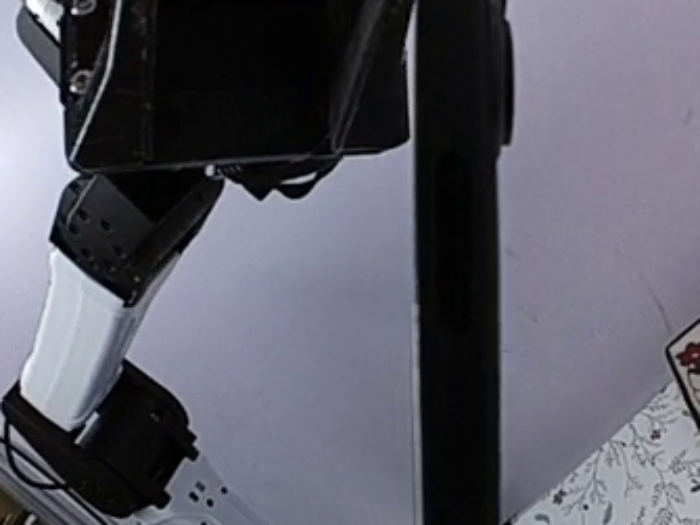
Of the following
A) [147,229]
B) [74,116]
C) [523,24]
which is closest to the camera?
[74,116]

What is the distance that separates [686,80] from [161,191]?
0.602m

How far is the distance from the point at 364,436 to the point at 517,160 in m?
0.343

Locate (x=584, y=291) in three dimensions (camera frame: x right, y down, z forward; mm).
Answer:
(252, 30, 739)

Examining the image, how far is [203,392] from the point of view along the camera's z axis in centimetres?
77.1

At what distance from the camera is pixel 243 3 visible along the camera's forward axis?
0.640 feet

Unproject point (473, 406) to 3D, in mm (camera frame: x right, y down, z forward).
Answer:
(12, 14, 66)

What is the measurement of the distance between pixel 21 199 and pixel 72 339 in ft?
1.232

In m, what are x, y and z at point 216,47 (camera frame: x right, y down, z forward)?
(-0.039, -0.061, 0.195)

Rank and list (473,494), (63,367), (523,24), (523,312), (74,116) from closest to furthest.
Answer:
(473,494) < (74,116) < (63,367) < (523,24) < (523,312)

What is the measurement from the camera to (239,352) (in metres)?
0.760

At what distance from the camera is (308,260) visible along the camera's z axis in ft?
2.423

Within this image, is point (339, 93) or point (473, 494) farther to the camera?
point (339, 93)

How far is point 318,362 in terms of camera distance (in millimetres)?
761

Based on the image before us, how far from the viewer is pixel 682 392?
2.046 ft

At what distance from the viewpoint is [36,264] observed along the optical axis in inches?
28.47

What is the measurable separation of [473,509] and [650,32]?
73.2cm

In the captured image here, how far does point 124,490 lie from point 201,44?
0.373 m

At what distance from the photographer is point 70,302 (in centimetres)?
37.7

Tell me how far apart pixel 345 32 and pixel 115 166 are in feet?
0.226

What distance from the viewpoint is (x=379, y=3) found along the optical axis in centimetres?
14.4

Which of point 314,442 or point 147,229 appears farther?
point 314,442

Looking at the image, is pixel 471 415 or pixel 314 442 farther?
pixel 314 442
